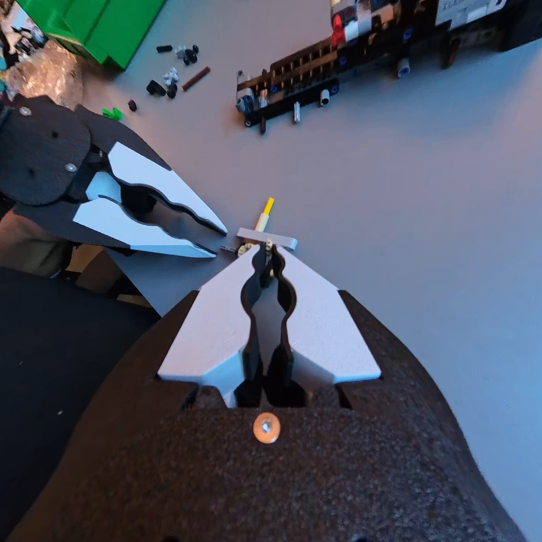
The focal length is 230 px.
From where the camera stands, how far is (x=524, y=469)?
0.106m

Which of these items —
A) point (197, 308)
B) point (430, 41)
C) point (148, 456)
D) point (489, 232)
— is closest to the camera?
point (148, 456)

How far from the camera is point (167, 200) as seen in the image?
7.01 inches

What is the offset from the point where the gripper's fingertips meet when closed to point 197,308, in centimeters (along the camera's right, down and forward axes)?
(-2.7, 3.0, -6.6)

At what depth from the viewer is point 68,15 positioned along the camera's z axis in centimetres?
28.0

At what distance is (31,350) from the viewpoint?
0.163 meters

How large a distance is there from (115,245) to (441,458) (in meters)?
0.202

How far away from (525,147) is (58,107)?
294 mm

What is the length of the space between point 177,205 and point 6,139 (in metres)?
0.108

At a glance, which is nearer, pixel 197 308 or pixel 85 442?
pixel 85 442

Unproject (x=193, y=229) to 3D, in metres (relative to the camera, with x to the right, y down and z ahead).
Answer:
(-0.077, -0.041, 0.225)

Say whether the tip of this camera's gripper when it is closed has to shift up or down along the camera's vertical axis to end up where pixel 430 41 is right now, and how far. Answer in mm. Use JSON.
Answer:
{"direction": "up", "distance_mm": 147}

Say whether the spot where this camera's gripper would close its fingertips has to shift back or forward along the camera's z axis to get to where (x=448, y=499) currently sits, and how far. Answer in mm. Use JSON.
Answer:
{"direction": "back", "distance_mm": 112}

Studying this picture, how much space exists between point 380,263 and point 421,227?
33mm

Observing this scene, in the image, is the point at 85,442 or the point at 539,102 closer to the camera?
the point at 85,442

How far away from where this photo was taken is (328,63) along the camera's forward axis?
0.174 metres

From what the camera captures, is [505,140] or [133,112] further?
[133,112]

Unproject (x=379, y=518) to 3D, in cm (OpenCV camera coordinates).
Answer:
(1.8, 4.2, 3.8)

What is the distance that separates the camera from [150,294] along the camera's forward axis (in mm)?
233

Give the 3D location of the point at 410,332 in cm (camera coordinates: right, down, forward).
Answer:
(8.3, 3.6, 13.5)

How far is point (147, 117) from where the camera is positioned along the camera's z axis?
0.982ft

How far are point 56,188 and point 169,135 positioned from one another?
0.160 metres

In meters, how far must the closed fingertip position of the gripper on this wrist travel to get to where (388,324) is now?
0.089

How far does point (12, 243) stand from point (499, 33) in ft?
1.384

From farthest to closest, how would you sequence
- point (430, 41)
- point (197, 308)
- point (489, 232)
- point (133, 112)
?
point (133, 112), point (430, 41), point (489, 232), point (197, 308)

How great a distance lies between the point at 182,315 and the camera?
0.274 ft

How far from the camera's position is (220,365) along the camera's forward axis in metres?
0.066
